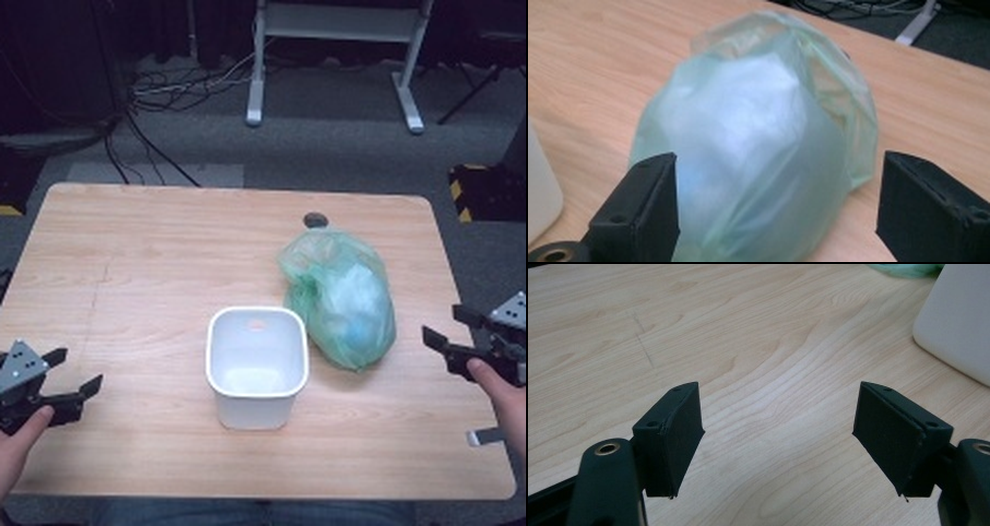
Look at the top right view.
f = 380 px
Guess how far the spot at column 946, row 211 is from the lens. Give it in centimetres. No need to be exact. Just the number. 7
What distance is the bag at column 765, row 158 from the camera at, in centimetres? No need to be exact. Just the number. 19
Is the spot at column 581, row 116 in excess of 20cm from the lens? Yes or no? yes
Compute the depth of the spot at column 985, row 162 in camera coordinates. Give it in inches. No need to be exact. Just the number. 14
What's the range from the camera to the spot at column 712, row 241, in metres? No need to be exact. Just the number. 0.18
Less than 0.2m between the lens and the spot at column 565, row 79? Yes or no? no
